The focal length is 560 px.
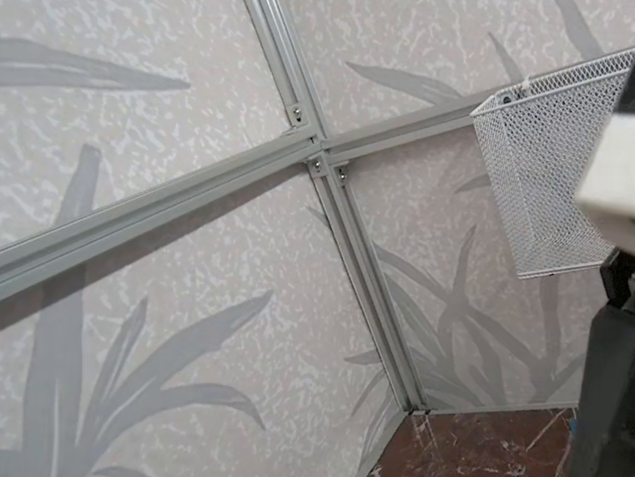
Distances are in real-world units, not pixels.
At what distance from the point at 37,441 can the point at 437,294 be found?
1.557 feet

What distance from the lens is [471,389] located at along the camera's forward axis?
32.07 inches

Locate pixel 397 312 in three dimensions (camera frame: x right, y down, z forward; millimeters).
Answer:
(120, 103, 837)

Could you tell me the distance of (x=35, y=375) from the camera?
1.698 feet

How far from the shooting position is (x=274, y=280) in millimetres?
721

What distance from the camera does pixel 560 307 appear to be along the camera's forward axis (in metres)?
0.69

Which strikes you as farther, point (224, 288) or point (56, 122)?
point (224, 288)

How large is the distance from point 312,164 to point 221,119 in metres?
0.13

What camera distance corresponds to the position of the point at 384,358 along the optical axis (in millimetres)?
846

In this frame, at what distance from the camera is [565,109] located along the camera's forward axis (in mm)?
534

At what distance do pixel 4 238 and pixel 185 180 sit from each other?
0.15m

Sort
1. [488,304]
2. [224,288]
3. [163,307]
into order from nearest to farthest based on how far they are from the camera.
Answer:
[163,307] < [224,288] < [488,304]

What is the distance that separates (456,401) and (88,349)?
50.9 cm

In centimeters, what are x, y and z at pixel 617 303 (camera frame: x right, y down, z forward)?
(10.5, 2.1, 17.9)

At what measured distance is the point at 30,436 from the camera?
50.6 centimetres

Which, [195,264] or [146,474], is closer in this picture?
[146,474]

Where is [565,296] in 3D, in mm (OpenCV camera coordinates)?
(322, 69, 684)

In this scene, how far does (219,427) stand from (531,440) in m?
0.35

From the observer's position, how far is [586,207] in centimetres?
10.9

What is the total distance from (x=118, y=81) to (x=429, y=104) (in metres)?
0.32

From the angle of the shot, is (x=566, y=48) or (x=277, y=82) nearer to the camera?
(x=566, y=48)

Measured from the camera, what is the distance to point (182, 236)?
0.64 meters

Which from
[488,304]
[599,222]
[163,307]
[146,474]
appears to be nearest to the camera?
[599,222]
